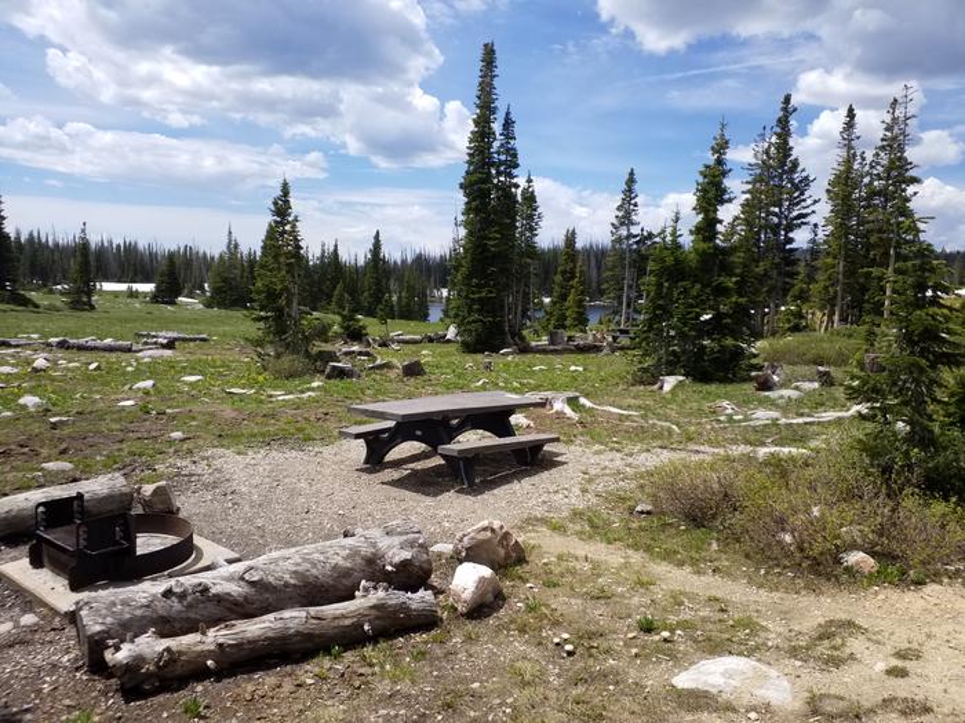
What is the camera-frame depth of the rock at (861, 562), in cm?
660.4
